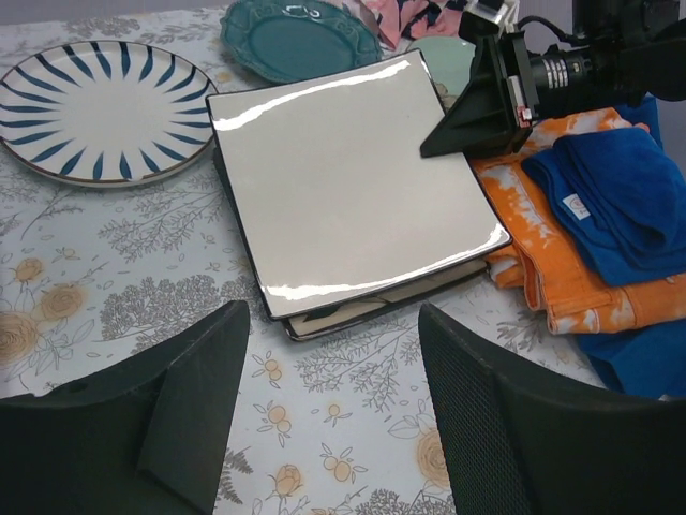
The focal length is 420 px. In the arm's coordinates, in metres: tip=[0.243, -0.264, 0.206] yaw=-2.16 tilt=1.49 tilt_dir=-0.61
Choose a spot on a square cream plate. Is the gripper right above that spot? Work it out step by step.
Square cream plate: pixel (343, 182)
Spot straight below the gripper: (268, 431)
Gap right in the image ≈ 0.038 m
Gap up in the image ≈ 0.193 m
Image right, in the arm's axes = (cos(yaw), sin(yaw)) = (cos(-2.16), sin(-2.16)) = (-0.556, -0.831)
Image up, in the arm's axes = (-sin(yaw), cos(yaw)) = (0.831, -0.556)
Move = gap right × image right + gap up × image up = 0.038 × (-0.556, -0.831) + 0.193 × (0.831, -0.556) = (0.139, -0.139) m
Target = tip + move = (0.243, -0.264) + (0.139, -0.139) = (0.382, -0.403) m
Length of the move = √(0.139² + (-0.139)²) = 0.197 m
Lined up (within 0.02 m)? 0.197 ≥ 0.02, so no
